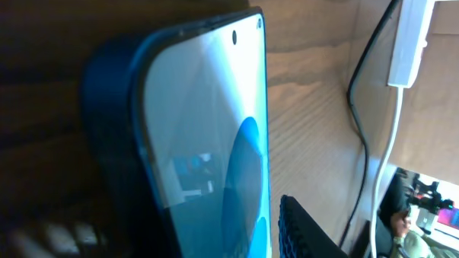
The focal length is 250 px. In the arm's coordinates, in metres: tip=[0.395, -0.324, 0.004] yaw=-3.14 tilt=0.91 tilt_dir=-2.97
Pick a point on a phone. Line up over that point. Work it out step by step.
Phone: pixel (175, 86)
Where the gripper would land: (242, 208)
Error right in the picture ≈ -0.027 m
Error up in the picture ≈ 0.051 m
Picture right, in the arm's axes = (cos(yaw), sin(yaw)) = (cos(-3.14), sin(-3.14)) = (-1.000, -0.002)
Picture up, in the arm's axes = (-sin(yaw), cos(yaw)) = (0.002, -1.000)
Move = error right * picture right + error up * picture up = -0.027 * (-1.000, -0.002) + 0.051 * (0.002, -1.000) = (0.027, -0.051) m
New position = tip + move = (0.395, -0.324) + (0.027, -0.051) = (0.422, -0.375) m
Length of the move = sqrt(0.027^2 + (-0.051)^2) = 0.058 m
Lined up before moving (within 0.02 m)? 0.058 >= 0.02, so no
